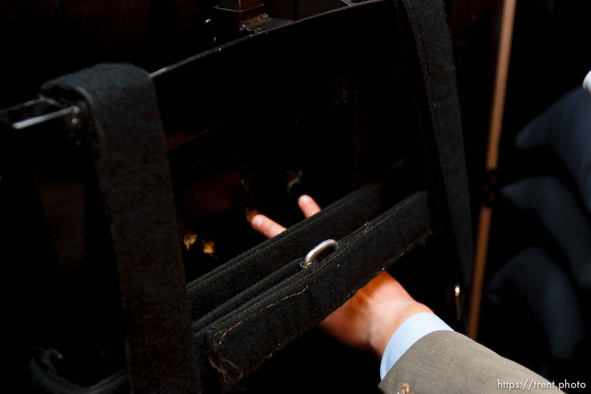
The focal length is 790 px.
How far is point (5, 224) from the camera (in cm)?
57.7
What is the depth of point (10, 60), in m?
0.66
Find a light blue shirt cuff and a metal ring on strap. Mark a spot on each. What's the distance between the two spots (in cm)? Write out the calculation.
Light blue shirt cuff: pixel (409, 337), depth ≈ 77.4 cm
Metal ring on strap: pixel (318, 252), depth ≈ 70.0 cm
Gap in the image plane ≈ 12.9 cm
Depth gap = 77.4 - 70.0 = 7.4 cm
Straight-line distance = √(gap in the image plane² + depth gap²) = √(12.9² + 7.4²) = 14.9 cm
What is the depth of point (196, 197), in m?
0.80
